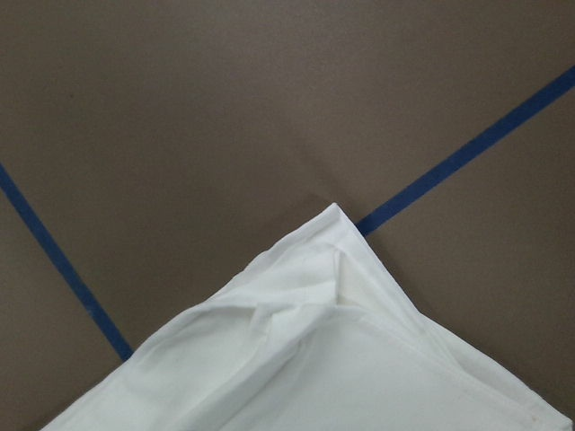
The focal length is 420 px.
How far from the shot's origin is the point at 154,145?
0.872 ft

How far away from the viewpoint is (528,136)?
0.243 meters

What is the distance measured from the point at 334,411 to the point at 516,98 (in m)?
0.216

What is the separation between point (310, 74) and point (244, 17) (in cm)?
5.6

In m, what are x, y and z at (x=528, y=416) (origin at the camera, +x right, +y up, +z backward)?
(0.138, -0.116, -0.237)

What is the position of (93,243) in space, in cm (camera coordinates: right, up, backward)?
(-12.6, -1.9, -26.8)

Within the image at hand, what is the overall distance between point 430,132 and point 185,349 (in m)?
0.199

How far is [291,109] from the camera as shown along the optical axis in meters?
0.257

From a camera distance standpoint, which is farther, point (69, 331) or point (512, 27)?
point (69, 331)

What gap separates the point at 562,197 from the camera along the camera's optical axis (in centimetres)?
24.1

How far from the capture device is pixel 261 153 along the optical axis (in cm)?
25.9

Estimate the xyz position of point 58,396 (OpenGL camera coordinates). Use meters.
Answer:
(-0.149, -0.118, -0.268)

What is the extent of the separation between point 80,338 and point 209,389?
0.091 m

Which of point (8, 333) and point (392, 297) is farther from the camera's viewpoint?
point (8, 333)

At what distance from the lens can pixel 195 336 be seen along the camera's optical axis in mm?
255

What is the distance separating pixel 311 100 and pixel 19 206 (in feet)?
0.668

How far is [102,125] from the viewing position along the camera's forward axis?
26.9 cm

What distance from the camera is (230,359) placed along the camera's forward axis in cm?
25.5

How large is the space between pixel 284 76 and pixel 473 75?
11.3 centimetres

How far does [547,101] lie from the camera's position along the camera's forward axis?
242mm
